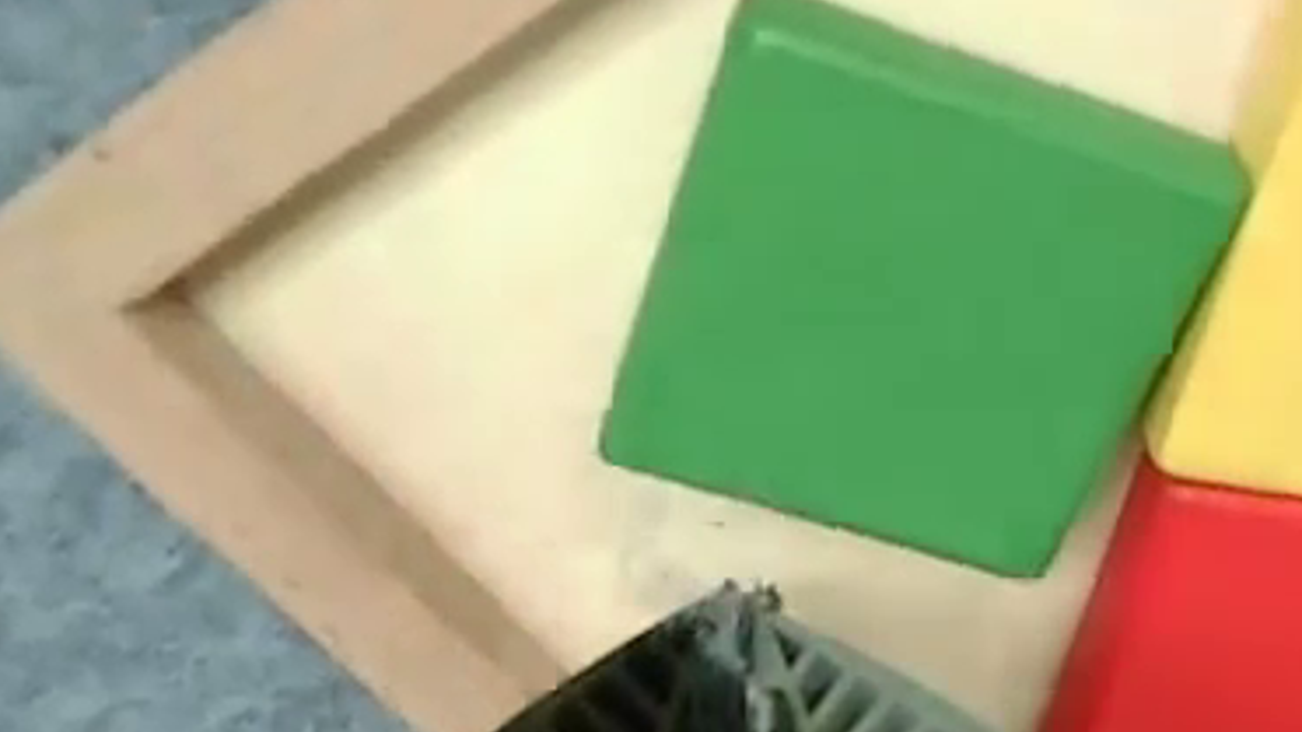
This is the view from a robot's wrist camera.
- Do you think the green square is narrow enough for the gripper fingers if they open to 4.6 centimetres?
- yes
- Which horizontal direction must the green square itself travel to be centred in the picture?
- left
